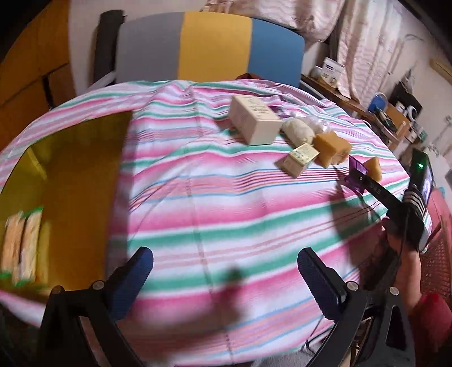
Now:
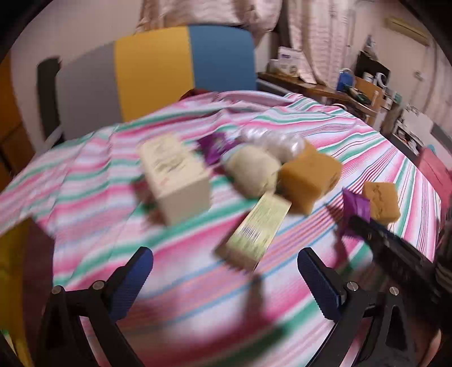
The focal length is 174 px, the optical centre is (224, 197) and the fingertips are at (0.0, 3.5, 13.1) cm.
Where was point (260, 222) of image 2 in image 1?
[304, 151]
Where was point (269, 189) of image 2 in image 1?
[307, 144]
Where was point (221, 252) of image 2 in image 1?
[278, 164]
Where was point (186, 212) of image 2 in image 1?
[260, 140]
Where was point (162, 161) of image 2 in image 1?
[254, 107]
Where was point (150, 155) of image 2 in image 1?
[246, 102]
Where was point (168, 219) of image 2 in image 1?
[249, 140]
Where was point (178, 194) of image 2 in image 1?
[267, 124]
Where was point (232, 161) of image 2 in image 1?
[287, 123]
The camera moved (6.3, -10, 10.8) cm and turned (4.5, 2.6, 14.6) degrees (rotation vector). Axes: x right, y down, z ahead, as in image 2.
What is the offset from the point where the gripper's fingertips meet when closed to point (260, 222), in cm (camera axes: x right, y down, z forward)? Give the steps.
Same point in image 1: (304, 151)
Lens distortion: too large to triangulate
Depth ≈ 14.6 cm
Right of the camera = (x - centre x) * depth / focal length = (260 - 224) * 14.6 / 174 = 3.0 cm
Down from the camera = (y - centre y) * depth / focal length = (222 - 197) * 14.6 / 174 = 2.1 cm
From the fingertips = (right, down, depth) - fingertips = (3.0, 2.1, 14.6) - (0.0, 3.5, 13.1) = (3.0, -1.4, 1.5) cm
Between the fingers? no
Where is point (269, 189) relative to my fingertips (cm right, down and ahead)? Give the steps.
Same point in image 1: (307, 144)
Lens distortion: too large to triangulate
Depth ≈ 19.1 cm
Right of the camera ≈ 5.1 cm
Down from the camera ≈ -0.9 cm
From the fingertips = (right, down, depth) - fingertips = (5.1, -0.9, 19.1) - (0.0, 3.5, 13.1) = (5.1, -4.4, 6.0) cm
Between the fingers? no
